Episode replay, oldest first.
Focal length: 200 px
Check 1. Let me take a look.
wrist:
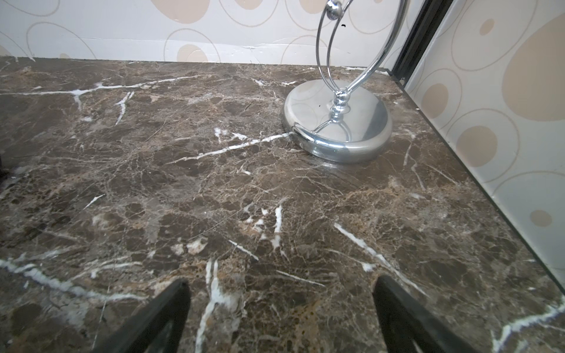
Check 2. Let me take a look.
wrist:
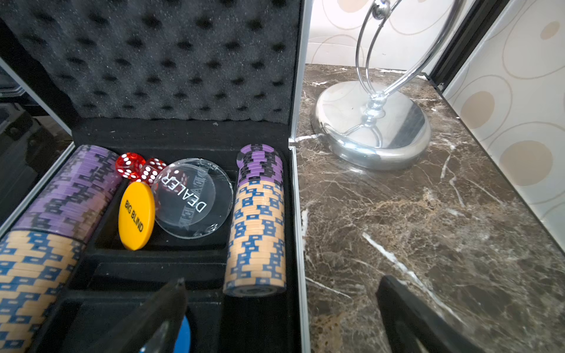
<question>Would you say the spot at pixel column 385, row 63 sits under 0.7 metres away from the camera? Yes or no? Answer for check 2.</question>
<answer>yes</answer>
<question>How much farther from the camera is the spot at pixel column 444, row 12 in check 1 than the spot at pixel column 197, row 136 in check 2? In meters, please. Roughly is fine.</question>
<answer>0.15 metres</answer>
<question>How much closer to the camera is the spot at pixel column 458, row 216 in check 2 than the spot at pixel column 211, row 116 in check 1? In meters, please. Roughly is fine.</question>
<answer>0.07 metres</answer>
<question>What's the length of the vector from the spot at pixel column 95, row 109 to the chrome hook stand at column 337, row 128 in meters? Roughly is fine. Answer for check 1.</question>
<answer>0.32 metres</answer>
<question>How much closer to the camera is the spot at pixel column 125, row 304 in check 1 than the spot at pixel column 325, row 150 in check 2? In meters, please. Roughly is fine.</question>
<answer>0.10 metres</answer>
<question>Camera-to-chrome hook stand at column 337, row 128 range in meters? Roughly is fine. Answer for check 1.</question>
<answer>0.24 metres</answer>
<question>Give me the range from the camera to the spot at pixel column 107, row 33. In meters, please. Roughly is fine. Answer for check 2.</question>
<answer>0.13 metres</answer>
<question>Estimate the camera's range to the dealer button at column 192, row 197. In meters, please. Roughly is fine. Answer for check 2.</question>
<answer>0.17 metres</answer>
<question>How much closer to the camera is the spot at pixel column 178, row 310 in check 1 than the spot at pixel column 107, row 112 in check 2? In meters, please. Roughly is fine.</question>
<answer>0.10 metres</answer>
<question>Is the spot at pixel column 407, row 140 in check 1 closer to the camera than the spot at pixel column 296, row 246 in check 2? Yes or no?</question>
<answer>no</answer>
